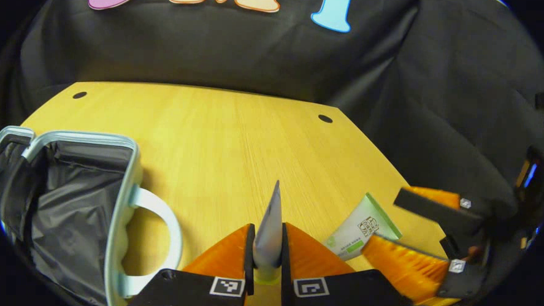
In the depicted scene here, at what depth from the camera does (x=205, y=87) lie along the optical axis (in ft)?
1.98

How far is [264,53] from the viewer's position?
56.0 cm

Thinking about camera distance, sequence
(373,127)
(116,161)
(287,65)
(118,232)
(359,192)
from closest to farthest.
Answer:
(118,232) < (116,161) < (359,192) < (287,65) < (373,127)

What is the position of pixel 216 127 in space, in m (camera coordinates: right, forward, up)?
(-0.126, 0.431, 0.064)

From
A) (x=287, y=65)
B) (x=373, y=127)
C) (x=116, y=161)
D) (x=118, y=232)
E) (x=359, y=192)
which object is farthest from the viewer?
(x=373, y=127)

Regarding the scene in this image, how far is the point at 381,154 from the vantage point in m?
0.53

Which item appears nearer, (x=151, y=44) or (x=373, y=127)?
(x=151, y=44)

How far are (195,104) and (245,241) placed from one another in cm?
47.8

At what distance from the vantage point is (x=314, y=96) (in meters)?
0.73

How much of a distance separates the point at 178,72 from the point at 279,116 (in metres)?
0.38

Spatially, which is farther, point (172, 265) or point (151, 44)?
point (151, 44)

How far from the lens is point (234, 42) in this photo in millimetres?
513

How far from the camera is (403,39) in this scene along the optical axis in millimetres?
599

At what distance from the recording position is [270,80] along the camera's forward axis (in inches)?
25.29

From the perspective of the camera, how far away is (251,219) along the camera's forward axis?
0.27m

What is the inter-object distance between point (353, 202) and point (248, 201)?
0.652 ft

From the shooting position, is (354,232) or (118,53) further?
(118,53)

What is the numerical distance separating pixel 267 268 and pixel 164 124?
406 millimetres

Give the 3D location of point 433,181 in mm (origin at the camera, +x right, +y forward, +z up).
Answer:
(648, 582, -140)

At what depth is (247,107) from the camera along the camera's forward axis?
0.56 metres

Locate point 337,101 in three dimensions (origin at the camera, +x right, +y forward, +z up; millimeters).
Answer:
(277, 774, 246)

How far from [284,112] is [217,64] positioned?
28.4 cm

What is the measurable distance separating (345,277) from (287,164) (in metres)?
0.32
